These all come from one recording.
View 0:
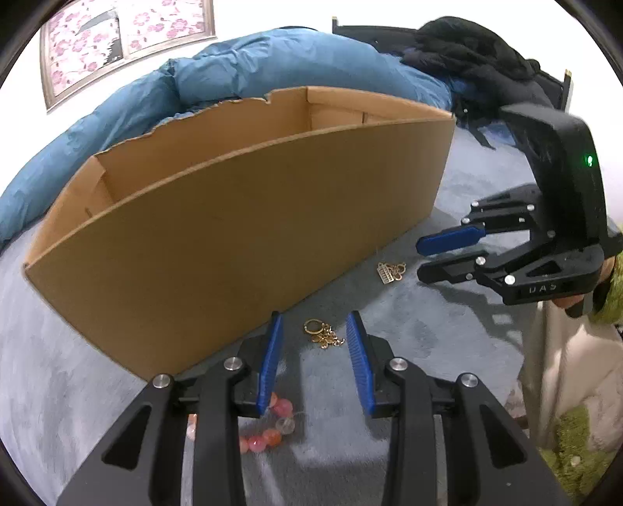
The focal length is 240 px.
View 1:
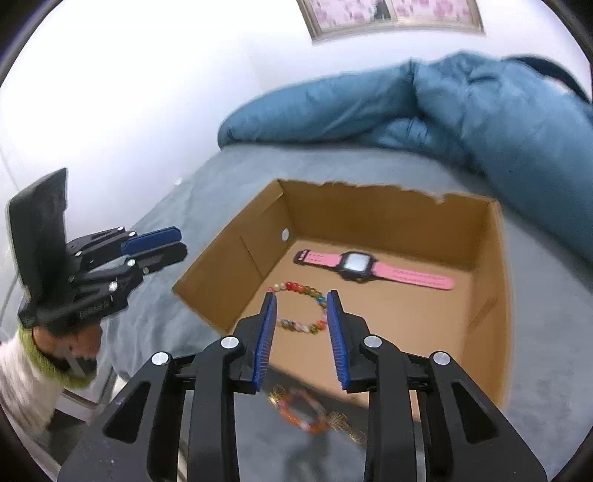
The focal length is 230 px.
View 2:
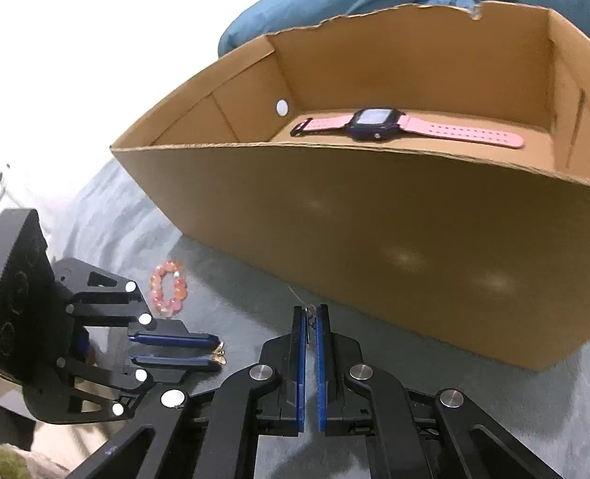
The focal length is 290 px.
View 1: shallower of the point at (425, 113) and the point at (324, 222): the point at (324, 222)
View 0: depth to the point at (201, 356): 5 inches
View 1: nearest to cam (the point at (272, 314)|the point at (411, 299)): the point at (272, 314)
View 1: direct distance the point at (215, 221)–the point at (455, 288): 19 inches
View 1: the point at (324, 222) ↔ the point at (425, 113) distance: 17 inches
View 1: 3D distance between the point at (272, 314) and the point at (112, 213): 63 inches
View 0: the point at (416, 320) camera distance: 6 inches
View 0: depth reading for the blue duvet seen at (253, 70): 14 inches
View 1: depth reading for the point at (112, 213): 44 inches
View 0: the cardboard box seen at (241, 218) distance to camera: 4 inches
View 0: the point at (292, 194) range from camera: 4 inches
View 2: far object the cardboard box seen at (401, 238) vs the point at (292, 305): the point at (292, 305)
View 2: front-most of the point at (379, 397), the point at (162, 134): the point at (379, 397)
